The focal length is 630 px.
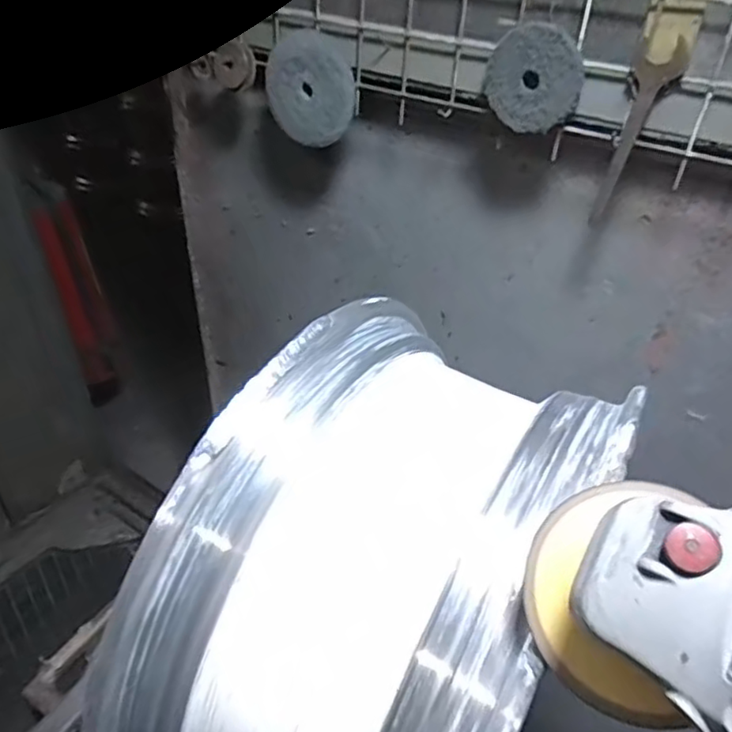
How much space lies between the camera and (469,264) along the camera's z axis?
2.445 feet

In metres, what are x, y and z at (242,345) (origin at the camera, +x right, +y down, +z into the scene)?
(-0.200, -0.033, 1.012)

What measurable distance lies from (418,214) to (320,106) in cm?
16.5

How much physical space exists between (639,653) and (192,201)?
85.9 cm

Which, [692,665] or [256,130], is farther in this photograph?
[256,130]

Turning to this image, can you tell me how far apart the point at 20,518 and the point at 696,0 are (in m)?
1.54

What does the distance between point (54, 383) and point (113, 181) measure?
1557mm

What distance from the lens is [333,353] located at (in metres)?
0.41

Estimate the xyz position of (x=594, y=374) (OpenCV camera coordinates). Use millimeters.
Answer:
(265, 10, 726)

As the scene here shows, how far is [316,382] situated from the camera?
38.5 centimetres

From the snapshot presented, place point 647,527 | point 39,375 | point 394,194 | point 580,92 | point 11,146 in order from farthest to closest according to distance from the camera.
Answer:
point 39,375 → point 11,146 → point 394,194 → point 580,92 → point 647,527

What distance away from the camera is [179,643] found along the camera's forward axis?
1.107ft

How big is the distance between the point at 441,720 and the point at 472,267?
0.55 metres

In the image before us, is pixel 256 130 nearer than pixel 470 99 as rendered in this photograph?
No

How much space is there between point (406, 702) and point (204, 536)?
5.24 inches

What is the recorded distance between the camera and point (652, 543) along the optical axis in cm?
20.5

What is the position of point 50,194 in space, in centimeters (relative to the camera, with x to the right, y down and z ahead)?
(-64.8, -35.2, 128.9)

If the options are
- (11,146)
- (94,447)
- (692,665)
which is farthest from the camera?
(94,447)

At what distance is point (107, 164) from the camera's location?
2.61 meters

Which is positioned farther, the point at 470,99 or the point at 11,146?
the point at 11,146

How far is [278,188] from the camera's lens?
0.83m

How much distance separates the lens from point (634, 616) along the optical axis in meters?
0.20

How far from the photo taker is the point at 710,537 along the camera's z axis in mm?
196
